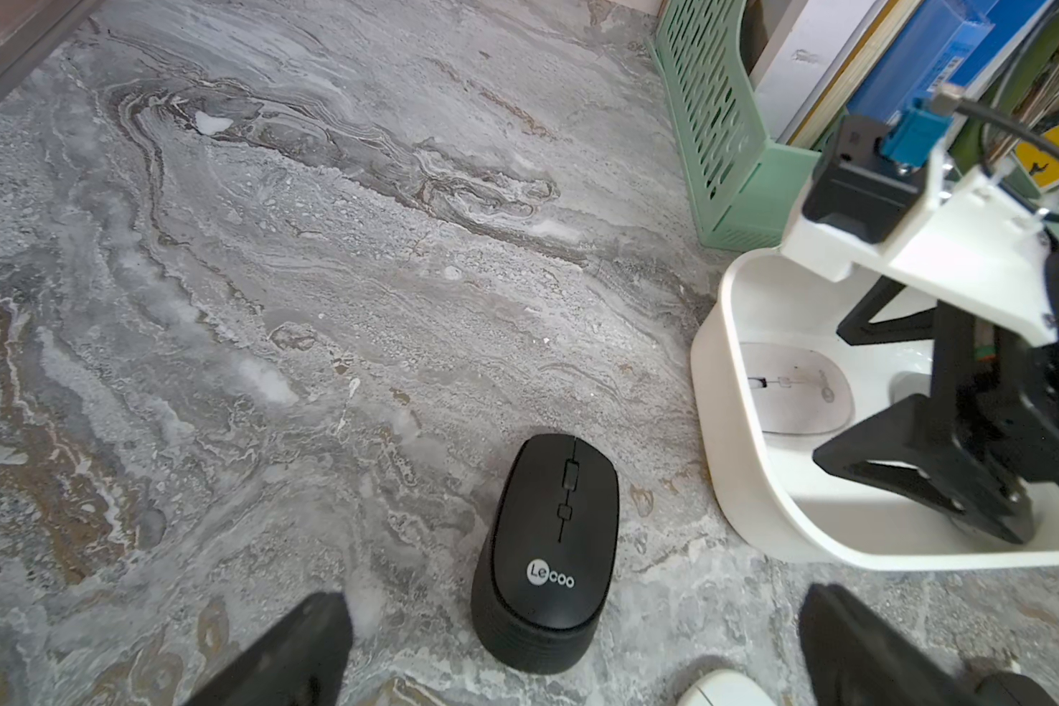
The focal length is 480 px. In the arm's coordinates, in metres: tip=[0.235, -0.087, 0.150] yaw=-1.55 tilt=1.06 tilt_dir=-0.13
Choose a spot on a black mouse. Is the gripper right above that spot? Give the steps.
Black mouse: at (541, 580)
Spot straight below the gripper: (499, 633)
Gap right in the picture ≈ 0.015 m
Gap up in the picture ≈ 0.018 m
Picture right, in the arm's axes = (cos(yaw), sin(yaw)) = (cos(-1.55), sin(-1.55)) = (0.021, -1.000)
Picture up, in the arm's axes = (-sin(yaw), cos(yaw)) = (1.000, 0.021)
Move = gap right · picture right + gap up · picture up = 0.015 · (0.021, -1.000) + 0.018 · (1.000, 0.021) = (0.018, -0.015) m
Goal = tip + move = (0.235, -0.087) + (0.018, -0.015) = (0.253, -0.102) m
Distance to move = √(0.018² + (-0.015)²) = 0.023 m
Lined up (within 0.02 m)? 0.023 ≥ 0.02, so no
